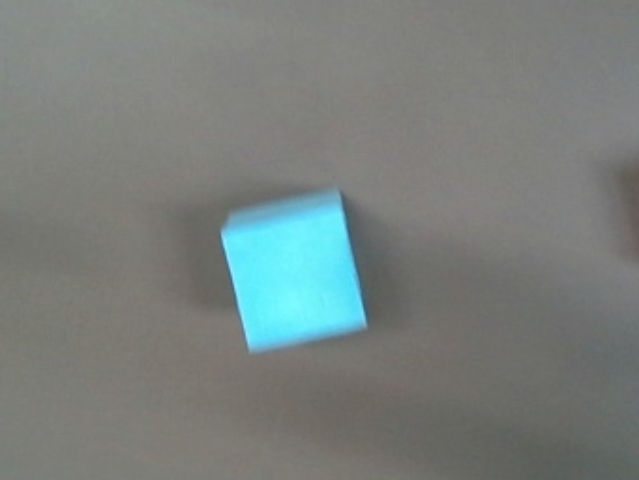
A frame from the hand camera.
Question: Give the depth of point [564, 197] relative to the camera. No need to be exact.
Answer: 40 cm.

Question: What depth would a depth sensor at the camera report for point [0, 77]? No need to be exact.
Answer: 39 cm.

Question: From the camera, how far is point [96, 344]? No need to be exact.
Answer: 42 cm.

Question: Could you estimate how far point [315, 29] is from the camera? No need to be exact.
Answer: 39 cm.

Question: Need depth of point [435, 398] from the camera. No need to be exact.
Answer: 43 cm.

